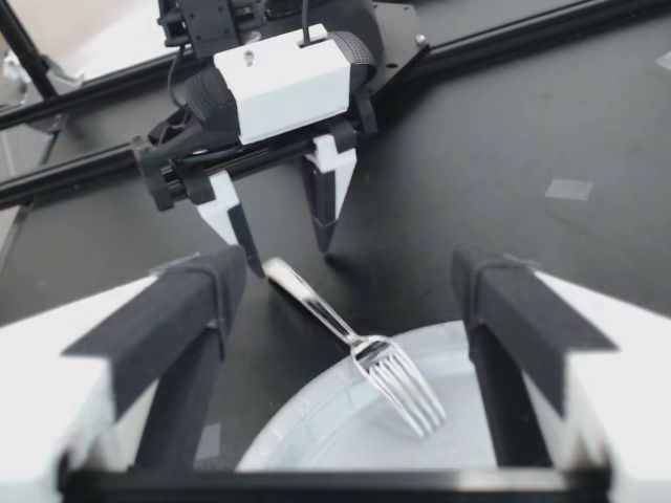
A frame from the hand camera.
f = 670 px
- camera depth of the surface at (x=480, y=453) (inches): 13.1
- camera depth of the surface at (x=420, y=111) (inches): 22.9
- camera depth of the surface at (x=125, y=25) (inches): 32.4
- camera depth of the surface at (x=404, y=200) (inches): 19.6
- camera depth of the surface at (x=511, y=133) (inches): 20.6
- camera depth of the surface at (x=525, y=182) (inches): 18.7
